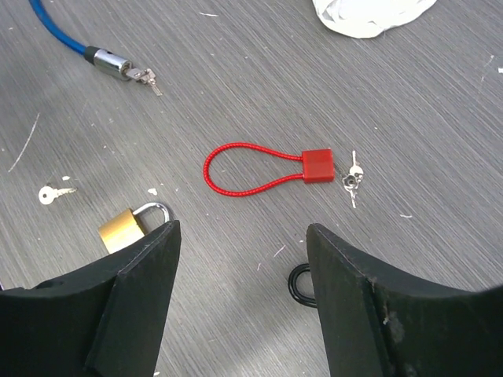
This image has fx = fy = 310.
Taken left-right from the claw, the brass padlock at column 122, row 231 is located 12.6 cm to the left.
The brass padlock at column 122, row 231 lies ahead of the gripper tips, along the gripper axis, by 9.0 cm.
